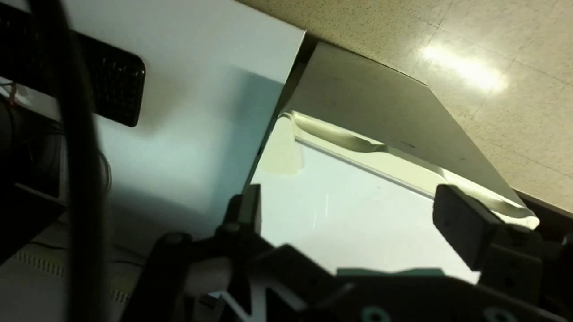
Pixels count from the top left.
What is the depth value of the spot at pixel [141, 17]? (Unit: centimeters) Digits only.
63.3
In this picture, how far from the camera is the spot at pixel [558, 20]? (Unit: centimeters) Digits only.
109.5
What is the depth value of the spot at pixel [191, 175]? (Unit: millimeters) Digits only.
789
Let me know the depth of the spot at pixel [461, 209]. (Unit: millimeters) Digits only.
141
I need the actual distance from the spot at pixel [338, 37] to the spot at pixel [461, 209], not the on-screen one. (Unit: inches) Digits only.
47.5
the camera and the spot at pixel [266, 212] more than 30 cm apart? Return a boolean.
true
